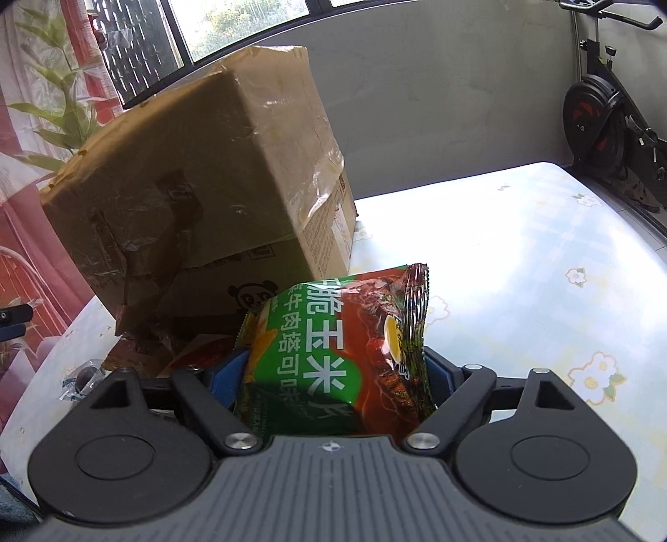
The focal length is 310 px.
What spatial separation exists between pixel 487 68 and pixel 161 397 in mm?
1700

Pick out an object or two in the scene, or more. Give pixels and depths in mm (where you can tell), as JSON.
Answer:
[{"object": "exercise bike", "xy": [605, 113]}, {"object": "table", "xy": [521, 259], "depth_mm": 252}]

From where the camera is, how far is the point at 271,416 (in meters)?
0.10

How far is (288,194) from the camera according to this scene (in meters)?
0.19

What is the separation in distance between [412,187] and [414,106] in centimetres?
43.0

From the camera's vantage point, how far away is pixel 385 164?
1479mm

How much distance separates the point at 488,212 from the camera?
0.33m

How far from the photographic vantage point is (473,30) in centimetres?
102.4

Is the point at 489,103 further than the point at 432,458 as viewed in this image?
Yes

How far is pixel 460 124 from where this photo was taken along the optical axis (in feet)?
4.36

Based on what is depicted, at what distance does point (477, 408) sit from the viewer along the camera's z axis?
2.72 inches

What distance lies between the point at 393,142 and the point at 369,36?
1.793 ft

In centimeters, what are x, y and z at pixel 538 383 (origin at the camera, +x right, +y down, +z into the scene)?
(6.1, 3.2, 7.3)

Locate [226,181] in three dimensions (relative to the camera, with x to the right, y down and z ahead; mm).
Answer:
(-65, -59, 181)

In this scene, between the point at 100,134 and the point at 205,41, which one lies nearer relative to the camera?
the point at 100,134

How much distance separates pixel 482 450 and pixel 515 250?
0.27 m

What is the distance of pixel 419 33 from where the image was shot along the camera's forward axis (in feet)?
3.51

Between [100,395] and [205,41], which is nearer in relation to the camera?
[100,395]
